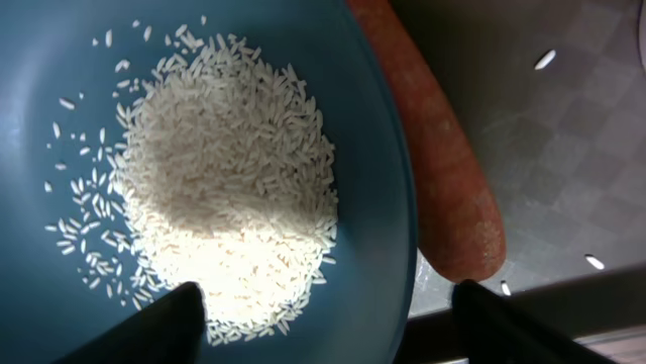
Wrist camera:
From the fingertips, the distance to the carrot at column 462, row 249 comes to 46 millimeters.
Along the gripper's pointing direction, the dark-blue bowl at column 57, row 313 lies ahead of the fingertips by 40 millimeters.
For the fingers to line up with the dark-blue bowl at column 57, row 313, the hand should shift 127 millimeters left.
